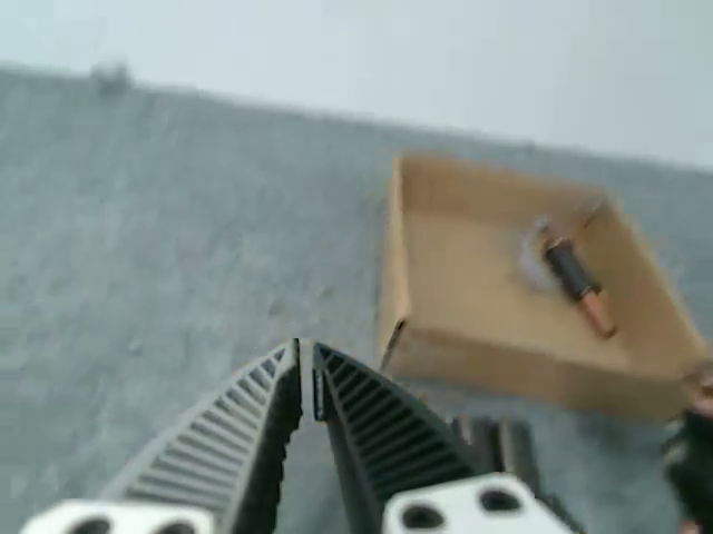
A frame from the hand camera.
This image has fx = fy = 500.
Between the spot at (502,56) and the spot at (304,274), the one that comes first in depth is the spot at (304,274).
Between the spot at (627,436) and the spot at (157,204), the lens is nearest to the spot at (627,436).
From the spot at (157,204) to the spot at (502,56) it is 315 mm.
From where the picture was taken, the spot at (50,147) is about 277 mm away.
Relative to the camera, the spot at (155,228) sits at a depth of 249 mm.
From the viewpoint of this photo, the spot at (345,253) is 256 mm away.
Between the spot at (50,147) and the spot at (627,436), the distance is 320 mm.
